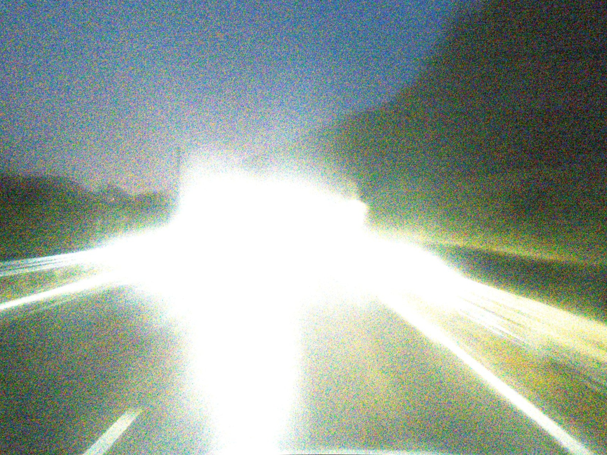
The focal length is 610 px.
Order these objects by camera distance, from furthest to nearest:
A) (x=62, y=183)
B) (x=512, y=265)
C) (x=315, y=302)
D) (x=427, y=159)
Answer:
(x=427, y=159), (x=62, y=183), (x=512, y=265), (x=315, y=302)

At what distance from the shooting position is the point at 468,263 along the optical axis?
17192 millimetres

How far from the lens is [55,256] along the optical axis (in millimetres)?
17781

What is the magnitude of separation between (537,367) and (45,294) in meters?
11.3

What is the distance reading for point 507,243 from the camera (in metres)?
16.5

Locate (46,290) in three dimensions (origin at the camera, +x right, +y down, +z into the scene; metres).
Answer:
(-6.03, 1.41, 14.64)

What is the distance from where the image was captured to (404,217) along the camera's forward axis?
39706mm

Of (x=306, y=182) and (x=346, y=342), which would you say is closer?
(x=346, y=342)

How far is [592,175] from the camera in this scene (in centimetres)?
1780

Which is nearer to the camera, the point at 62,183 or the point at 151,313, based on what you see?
the point at 151,313

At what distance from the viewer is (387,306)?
11740 millimetres

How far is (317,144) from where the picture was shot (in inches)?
1562

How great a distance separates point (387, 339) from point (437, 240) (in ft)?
54.6

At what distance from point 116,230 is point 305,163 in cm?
1782

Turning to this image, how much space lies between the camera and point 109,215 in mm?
23000

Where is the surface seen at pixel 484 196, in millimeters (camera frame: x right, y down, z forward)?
(8251, -1357, 27558)

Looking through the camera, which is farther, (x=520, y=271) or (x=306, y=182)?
(x=306, y=182)

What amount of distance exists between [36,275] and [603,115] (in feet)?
94.3

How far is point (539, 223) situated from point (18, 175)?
13.8 metres

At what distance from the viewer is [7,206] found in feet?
48.3

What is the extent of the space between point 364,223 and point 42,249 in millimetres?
25745

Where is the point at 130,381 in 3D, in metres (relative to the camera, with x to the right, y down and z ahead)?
(-1.75, 1.48, 6.28)

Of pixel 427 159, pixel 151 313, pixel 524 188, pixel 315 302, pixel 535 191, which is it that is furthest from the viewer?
pixel 427 159
